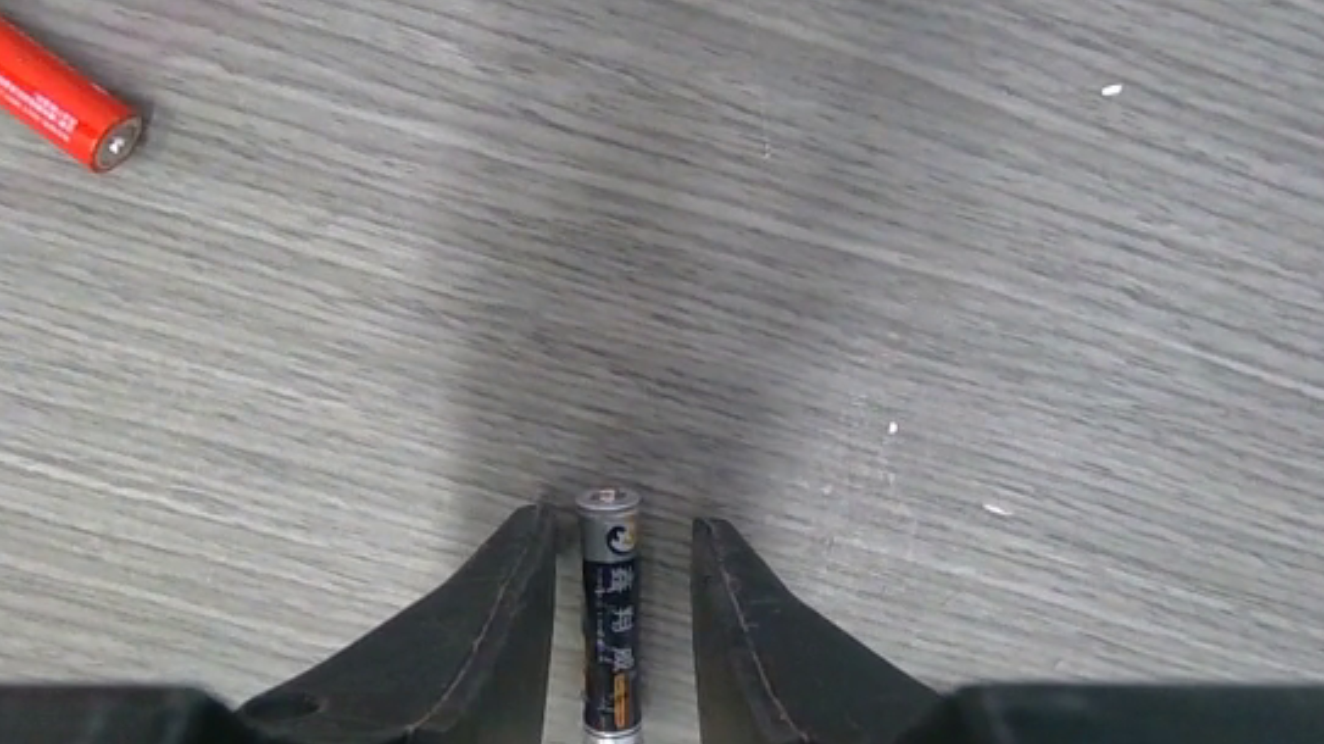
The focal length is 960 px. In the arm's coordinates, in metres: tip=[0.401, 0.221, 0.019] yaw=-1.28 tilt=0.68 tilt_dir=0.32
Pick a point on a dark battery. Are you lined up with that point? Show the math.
Dark battery: pixel (610, 508)
Spot straight below the gripper: (619, 531)
Gap right in the image: about -0.002 m
Gap up in the image: about 0.005 m
Image right, in the arm's axes = (cos(yaw), sin(yaw)) = (cos(-1.28), sin(-1.28)) = (0.287, -0.958)
Image up, in the arm's axes = (-sin(yaw), cos(yaw)) = (0.958, 0.287)
Move = gap right * image right + gap up * image up = -0.002 * (0.287, -0.958) + 0.005 * (0.958, 0.287) = (0.004, 0.003) m
Target = tip + move = (0.401, 0.221) + (0.004, 0.003) = (0.405, 0.224) m
Distance to move = sqrt(0.004^2 + 0.003^2) = 0.005 m
Lined up (within 0.02 m)? 0.005 < 0.02, so yes
